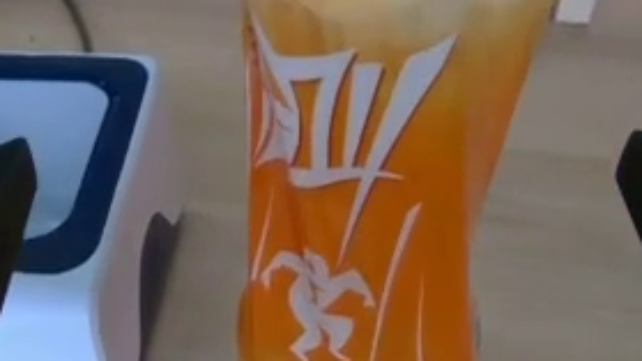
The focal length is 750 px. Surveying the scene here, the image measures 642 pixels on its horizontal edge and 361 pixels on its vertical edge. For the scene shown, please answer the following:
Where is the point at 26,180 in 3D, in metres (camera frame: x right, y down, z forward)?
(-0.045, 0.000, 0.114)

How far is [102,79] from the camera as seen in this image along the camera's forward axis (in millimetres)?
243

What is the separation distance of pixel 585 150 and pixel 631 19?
0.120m

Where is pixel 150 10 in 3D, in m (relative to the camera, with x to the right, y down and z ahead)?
(-0.096, -0.096, 0.421)

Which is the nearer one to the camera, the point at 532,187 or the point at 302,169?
the point at 302,169

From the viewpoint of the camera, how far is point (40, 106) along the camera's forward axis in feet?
0.767

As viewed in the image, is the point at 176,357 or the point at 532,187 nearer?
the point at 176,357

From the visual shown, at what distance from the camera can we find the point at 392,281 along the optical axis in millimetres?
166

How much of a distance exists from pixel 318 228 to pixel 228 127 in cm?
18.4

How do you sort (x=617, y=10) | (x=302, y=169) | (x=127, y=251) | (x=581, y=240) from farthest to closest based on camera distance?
1. (x=617, y=10)
2. (x=581, y=240)
3. (x=127, y=251)
4. (x=302, y=169)

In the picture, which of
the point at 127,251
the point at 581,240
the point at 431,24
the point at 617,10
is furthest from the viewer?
the point at 617,10

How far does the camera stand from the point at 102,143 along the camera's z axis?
223 mm

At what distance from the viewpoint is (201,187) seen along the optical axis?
0.302m

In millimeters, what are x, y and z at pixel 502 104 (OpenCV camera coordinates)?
(35, -15, 150)

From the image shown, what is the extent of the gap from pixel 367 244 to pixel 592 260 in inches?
5.74

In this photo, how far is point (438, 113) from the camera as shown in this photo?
0.137 metres

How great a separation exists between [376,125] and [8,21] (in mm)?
343

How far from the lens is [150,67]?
24.7cm

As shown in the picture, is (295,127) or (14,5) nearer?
(295,127)

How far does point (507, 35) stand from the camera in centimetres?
13.3

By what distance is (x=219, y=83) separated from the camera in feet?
1.184

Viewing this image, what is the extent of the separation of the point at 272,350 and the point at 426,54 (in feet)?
0.316

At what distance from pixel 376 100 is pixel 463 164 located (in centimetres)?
2.7
